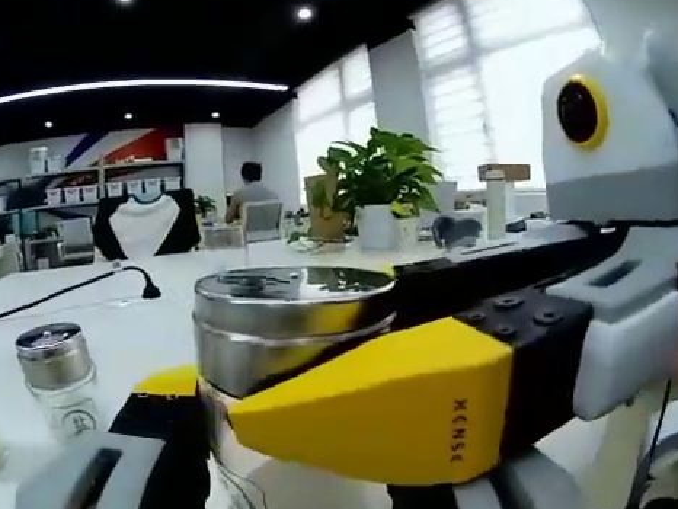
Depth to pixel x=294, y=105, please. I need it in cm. 415.7 cm
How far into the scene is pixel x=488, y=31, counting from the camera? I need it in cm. 175.0 cm
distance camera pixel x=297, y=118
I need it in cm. 416.0 cm
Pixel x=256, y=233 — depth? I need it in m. 2.728 m
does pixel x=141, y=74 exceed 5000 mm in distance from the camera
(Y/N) N
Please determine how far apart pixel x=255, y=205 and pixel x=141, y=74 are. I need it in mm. 2789 mm
